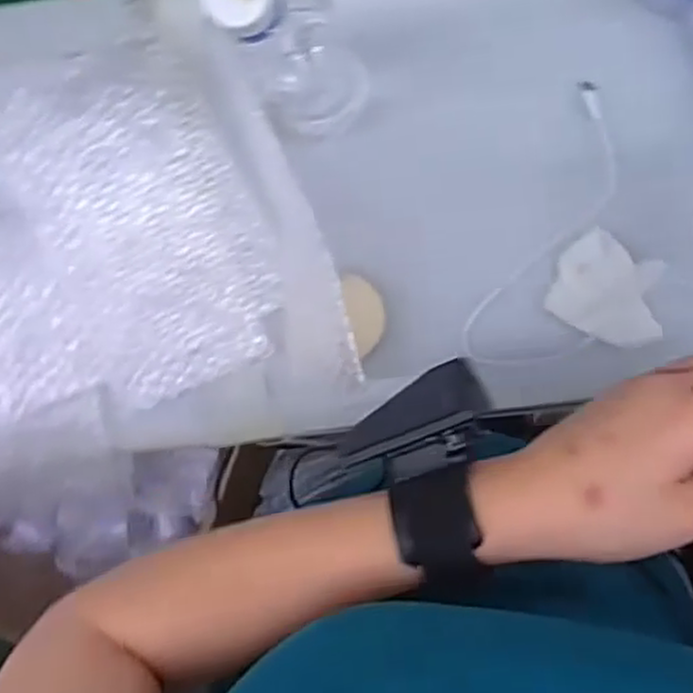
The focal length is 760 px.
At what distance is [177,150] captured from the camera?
53.4 centimetres

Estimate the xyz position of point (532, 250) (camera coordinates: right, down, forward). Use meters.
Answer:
(0.133, -0.068, 0.527)

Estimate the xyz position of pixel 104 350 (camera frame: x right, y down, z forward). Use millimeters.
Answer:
(-178, 2, 574)

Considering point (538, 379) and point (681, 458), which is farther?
point (538, 379)

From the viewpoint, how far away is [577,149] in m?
0.51

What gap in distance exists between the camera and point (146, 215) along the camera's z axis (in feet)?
1.78

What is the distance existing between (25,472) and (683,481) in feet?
1.60

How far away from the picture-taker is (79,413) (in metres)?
0.60

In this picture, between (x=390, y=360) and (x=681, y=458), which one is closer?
(x=681, y=458)

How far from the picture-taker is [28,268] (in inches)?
22.18

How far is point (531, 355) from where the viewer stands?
1.766 ft

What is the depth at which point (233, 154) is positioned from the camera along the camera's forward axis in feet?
1.75

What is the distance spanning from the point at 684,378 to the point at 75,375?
43.2cm

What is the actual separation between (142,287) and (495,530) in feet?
1.14

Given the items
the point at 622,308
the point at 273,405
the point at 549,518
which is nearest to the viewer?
the point at 549,518

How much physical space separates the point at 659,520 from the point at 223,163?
0.38 metres

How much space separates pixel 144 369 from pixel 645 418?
376mm

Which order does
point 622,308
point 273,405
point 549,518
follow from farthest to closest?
point 273,405 > point 622,308 > point 549,518

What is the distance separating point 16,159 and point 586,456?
0.45 m

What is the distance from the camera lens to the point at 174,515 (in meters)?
1.04

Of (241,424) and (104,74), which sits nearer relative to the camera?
(104,74)

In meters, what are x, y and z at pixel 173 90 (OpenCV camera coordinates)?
(-0.118, -0.178, 0.526)

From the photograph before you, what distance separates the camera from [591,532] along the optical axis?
0.29 m
